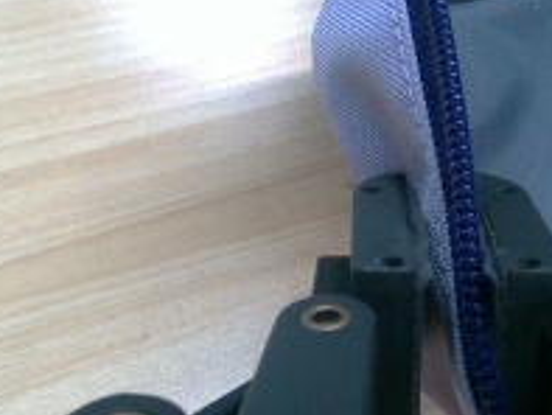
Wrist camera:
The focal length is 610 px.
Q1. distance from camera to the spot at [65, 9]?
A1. about 27.1 cm

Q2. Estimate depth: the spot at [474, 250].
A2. about 8.1 cm

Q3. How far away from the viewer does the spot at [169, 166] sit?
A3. about 22.5 cm

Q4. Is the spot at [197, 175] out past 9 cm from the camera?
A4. yes

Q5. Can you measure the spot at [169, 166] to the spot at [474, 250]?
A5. about 15.9 cm

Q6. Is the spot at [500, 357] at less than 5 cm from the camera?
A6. no

